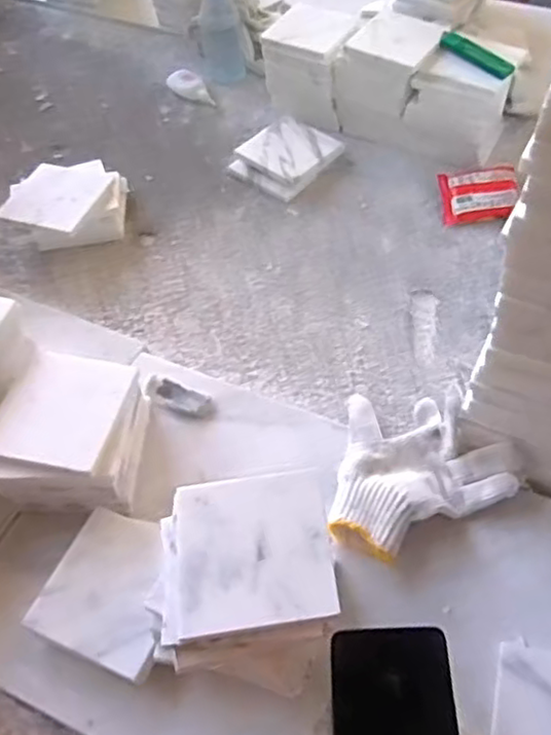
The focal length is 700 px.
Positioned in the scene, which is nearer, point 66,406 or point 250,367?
point 66,406

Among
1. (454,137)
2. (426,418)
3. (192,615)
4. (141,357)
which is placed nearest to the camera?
(192,615)

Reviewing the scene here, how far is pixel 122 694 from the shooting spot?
54.8 cm

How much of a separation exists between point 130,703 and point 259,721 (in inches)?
3.82

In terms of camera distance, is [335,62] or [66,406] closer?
[66,406]

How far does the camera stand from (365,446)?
2.104ft

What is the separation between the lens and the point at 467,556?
0.588m

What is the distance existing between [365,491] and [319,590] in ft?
0.507

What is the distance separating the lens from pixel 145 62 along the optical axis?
1.084m

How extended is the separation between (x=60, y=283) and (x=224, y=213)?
8.35 inches

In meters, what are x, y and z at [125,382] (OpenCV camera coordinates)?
(-0.126, 0.012, 0.608)

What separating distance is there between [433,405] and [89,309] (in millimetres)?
389

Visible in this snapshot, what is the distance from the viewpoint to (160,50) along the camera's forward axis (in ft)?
3.603

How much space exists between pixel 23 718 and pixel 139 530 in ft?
0.495

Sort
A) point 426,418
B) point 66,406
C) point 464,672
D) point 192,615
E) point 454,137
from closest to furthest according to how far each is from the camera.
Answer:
point 192,615 < point 464,672 < point 66,406 < point 426,418 < point 454,137

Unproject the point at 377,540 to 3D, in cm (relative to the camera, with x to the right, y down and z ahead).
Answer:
(8.3, 13.8, 58.0)

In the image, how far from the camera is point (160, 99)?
1.031 m

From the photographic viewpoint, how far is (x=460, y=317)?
752mm

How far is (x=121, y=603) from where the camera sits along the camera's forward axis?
1.863 feet

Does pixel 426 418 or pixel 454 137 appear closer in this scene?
pixel 426 418

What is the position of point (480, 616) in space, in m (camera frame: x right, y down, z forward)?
(0.159, 0.191, 0.559)

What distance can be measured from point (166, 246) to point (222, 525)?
1.445ft

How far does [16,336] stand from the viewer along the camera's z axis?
654 mm
